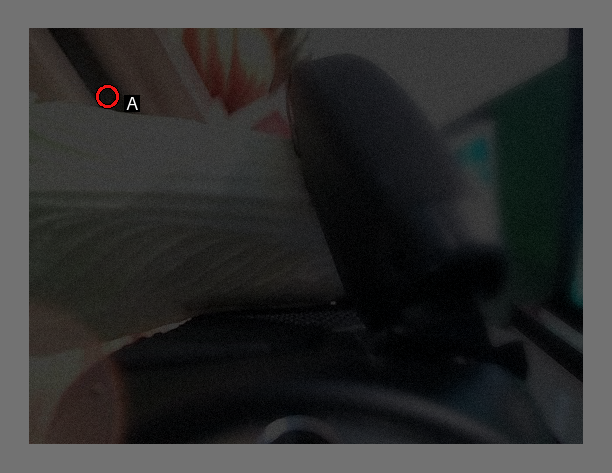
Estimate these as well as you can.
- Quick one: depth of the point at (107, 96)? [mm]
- About 330 millimeters
